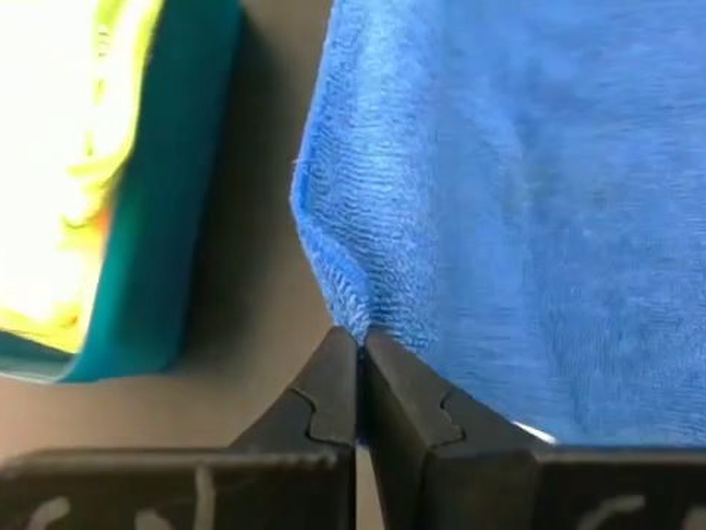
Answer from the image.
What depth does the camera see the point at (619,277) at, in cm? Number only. 17.7
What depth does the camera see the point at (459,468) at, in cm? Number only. 5.2
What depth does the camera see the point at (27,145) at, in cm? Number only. 21.1
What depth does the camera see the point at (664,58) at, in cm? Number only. 19.6
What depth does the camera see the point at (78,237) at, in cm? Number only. 19.4
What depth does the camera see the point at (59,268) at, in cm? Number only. 19.3
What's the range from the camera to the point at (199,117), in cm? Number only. 24.9
